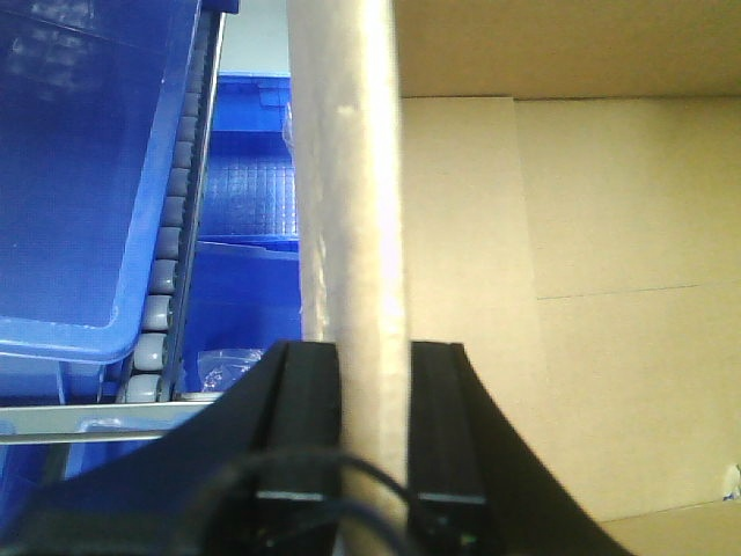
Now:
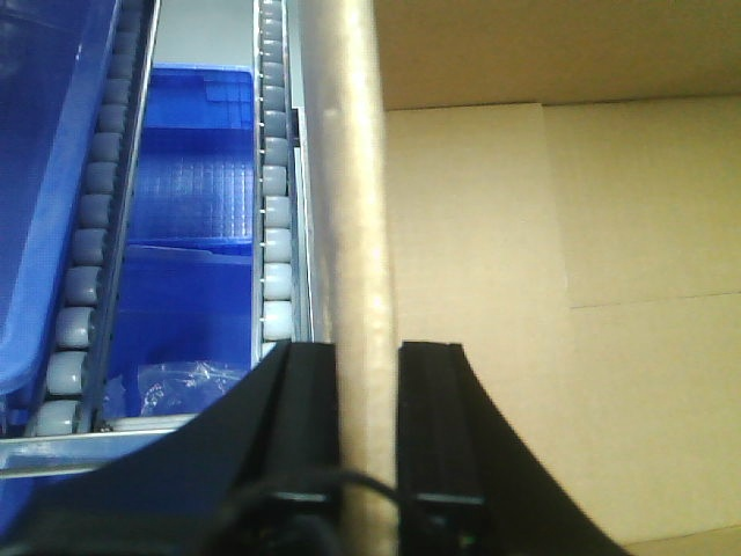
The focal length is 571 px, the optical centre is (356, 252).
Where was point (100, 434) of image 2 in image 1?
[176, 403]
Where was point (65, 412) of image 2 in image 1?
[148, 385]
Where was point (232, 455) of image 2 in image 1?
on the gripper
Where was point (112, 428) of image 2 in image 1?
[186, 399]
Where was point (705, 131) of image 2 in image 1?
[725, 146]
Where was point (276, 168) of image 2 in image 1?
hidden
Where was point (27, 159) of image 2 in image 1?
[114, 165]
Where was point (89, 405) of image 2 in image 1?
[169, 379]
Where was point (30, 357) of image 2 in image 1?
[132, 334]
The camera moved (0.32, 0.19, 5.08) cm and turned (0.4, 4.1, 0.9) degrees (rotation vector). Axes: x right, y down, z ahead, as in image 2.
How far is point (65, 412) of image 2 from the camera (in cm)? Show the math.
In image 1: (148, 385)
Lens distortion: small
Corrected for the turn = (148, 385) rotated by (-0.4, -4.1, -0.9) degrees = (102, 397)
Shift in x = 102 - 65 = 37 px
Pixels from centre = 102 - 356 = -254 px
Depth = (focal length * move right - pixels from centre * move ahead) / shift = (571 * 0.32 - (-254) * 5.08) / 37 = (182.72 - (-1290.32)) / 37 = 1473.04 / 37 = 39.8 cm
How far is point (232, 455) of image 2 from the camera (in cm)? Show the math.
In image 1: it moves with the camera, so can't triangulate
Depth by eye: about 7.6 cm
